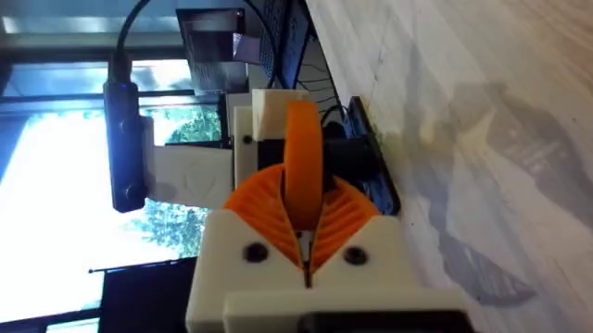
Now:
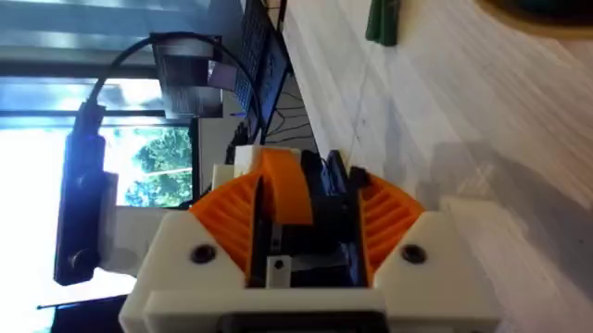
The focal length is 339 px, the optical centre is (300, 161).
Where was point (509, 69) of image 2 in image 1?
out of view
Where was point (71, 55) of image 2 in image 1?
[104, 40]
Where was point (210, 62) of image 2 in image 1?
[235, 35]
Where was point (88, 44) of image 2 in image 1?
[118, 28]
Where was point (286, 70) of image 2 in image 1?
[308, 32]
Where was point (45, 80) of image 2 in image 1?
[82, 64]
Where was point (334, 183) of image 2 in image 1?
[355, 127]
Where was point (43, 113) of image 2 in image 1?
[82, 96]
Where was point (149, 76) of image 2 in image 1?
[177, 56]
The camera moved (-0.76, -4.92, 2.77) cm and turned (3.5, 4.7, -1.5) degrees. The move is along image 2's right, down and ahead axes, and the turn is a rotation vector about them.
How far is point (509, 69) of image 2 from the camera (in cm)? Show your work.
Same point in image 1: out of view, so can't triangulate
Depth by eye: about 21.7 cm
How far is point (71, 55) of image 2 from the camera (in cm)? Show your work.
Same point in image 1: (104, 40)
Lens distortion: small
With the camera's turn undone = (104, 40) rotated by (-3.5, -4.7, 1.5) degrees = (73, 52)
Parallax in y = 52 - 55 = -3 px, too small to triangulate
Depth by eye: about 305.2 cm
